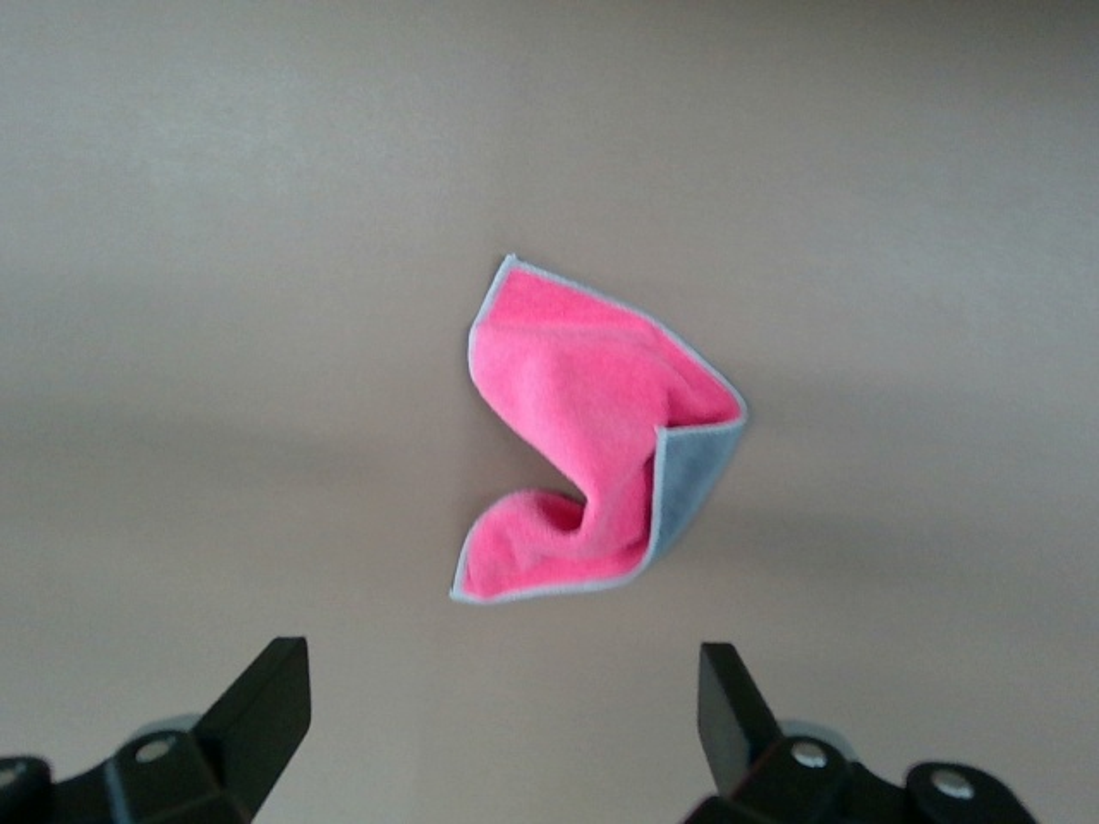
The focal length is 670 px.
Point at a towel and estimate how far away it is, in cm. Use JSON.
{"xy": [639, 421], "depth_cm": 38.7}
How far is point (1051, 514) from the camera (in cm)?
42.5
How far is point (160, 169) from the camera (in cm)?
38.5
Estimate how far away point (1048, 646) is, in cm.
44.7
